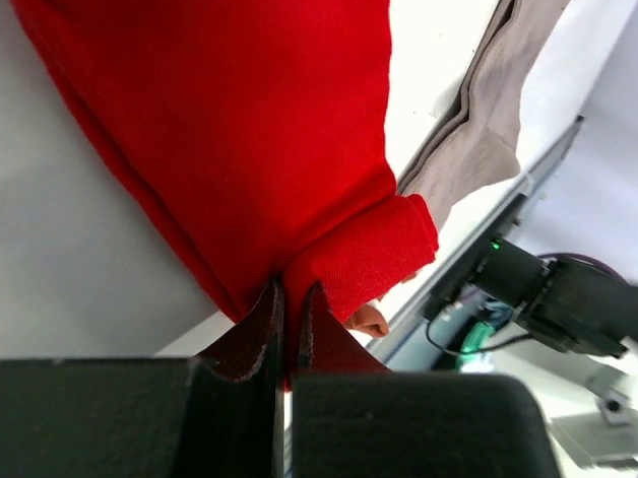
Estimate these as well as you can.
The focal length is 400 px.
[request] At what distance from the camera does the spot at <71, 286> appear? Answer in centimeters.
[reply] 9.2 centimeters.
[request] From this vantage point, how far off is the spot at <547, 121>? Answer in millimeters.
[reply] 400 millimeters.
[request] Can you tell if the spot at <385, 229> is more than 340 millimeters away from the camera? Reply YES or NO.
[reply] NO.
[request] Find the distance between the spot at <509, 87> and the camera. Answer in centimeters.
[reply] 23.2 centimeters.
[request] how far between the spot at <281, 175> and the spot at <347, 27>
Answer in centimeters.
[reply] 4.3 centimeters.
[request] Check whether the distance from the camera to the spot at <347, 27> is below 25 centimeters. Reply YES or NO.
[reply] YES.
